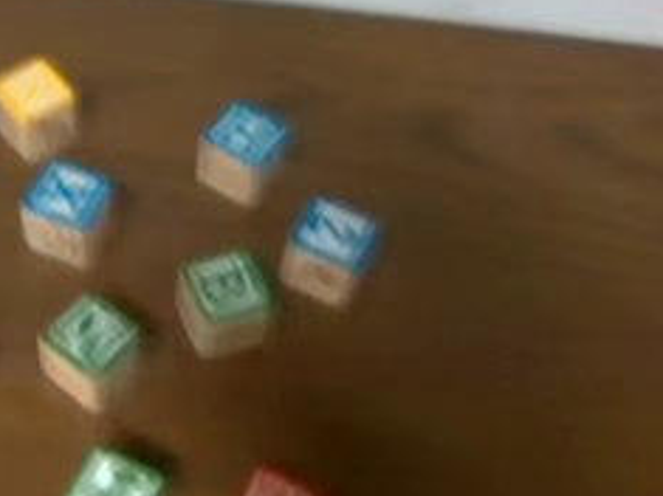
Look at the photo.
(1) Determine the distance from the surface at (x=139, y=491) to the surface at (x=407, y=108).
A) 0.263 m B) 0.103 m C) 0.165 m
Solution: A
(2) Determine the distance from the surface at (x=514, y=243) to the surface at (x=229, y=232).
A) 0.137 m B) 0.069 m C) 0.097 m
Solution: A
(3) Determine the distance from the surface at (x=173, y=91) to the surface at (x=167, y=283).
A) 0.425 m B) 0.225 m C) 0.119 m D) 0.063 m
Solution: C
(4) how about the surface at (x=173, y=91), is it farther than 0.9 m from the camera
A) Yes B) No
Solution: B
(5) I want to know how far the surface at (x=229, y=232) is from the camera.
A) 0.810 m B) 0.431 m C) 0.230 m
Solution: B
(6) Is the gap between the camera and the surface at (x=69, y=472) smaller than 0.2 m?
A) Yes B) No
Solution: B
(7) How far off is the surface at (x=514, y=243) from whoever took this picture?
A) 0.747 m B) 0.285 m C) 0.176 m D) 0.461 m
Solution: D
